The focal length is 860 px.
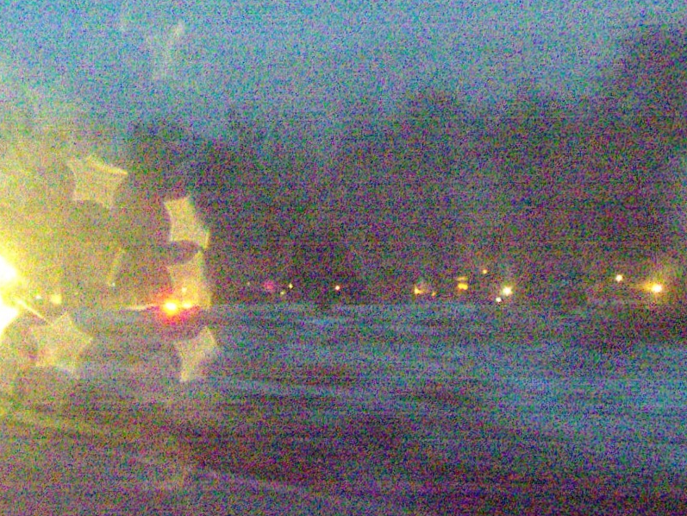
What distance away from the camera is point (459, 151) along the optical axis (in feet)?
215

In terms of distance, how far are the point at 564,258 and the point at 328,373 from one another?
5435cm

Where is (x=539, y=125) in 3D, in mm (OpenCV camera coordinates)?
(13306, -8900, 61676)

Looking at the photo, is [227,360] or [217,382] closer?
[217,382]

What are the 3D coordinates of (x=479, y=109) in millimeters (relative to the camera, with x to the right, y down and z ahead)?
(10699, -11591, 70963)

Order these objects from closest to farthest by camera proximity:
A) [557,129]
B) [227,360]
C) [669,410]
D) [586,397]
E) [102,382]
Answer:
[669,410] → [586,397] → [102,382] → [227,360] → [557,129]

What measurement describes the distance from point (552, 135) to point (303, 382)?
57.2 meters

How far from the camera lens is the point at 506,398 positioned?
853cm

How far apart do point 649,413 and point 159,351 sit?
24.5ft

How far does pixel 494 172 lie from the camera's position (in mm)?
65365

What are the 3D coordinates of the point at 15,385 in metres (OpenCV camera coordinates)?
(-3.65, 1.38, 9.22)

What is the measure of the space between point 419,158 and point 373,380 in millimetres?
64676

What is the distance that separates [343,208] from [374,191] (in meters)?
4.33

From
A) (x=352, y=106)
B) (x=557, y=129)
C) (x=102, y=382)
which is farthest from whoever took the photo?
(x=352, y=106)

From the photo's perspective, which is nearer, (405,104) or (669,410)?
(669,410)

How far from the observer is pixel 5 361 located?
12.2 meters

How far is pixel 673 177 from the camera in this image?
56.3 feet

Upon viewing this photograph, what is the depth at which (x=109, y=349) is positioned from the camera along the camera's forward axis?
13.1 m

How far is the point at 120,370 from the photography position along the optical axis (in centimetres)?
1106

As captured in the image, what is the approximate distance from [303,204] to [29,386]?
70679 millimetres

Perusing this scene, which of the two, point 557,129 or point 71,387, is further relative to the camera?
point 557,129

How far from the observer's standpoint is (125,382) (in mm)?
9297

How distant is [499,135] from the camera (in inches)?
2581
